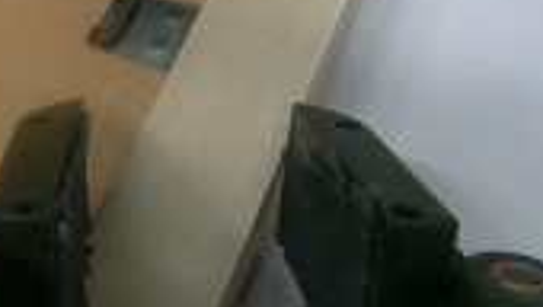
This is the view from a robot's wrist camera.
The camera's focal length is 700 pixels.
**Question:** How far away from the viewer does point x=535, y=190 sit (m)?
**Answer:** 0.130 metres

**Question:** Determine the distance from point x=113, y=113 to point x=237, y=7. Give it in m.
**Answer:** 0.025 metres

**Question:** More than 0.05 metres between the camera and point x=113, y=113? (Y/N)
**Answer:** Y

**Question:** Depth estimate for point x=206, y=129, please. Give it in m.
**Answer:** 0.098 metres

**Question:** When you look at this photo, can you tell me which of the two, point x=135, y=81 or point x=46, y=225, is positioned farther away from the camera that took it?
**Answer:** point x=135, y=81

